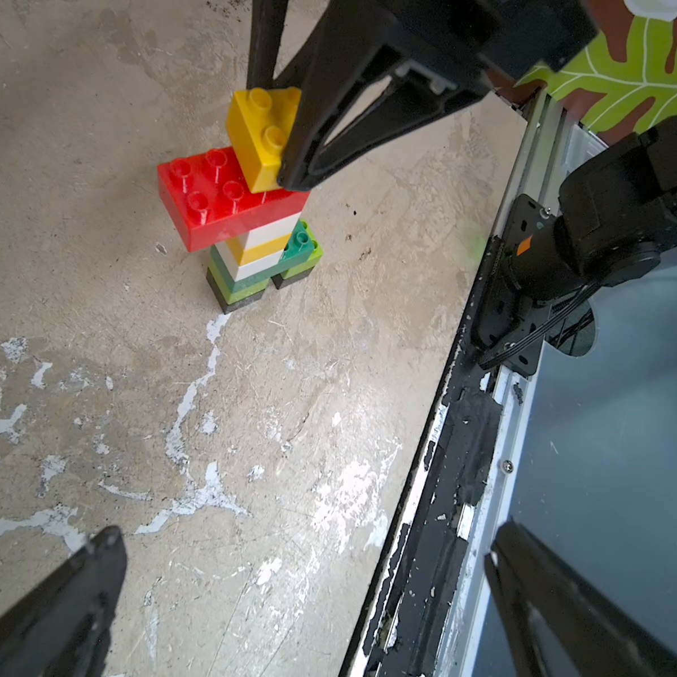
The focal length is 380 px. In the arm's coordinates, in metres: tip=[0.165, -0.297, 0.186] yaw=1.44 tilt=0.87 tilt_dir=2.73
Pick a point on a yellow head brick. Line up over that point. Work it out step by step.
Yellow head brick: at (262, 111)
Going straight down, the gripper lands at: (233, 508)
Offset right in the image: about -0.019 m, after correcting for the viewing angle (in raw pixels, the point is right of the landing spot)
Offset up in the image: about 0.142 m
Image right, in the arm's axes = (cos(yaw), sin(yaw)) = (cos(1.44), sin(1.44)) = (0.130, 0.991)
Image up, in the arm's axes = (-sin(yaw), cos(yaw)) = (-0.991, 0.130)
Move = offset right * image right + offset up * image up = -0.019 * (0.130, 0.991) + 0.142 * (-0.991, 0.130) = (-0.143, 0.000) m
Target = tip + move = (0.165, -0.297) + (-0.143, 0.000) = (0.022, -0.297) m
Distance to move = sqrt((-0.143)^2 + 0.000^2) = 0.143 m
Lined up before moving (within 0.02 m)? 0.143 >= 0.02, so no
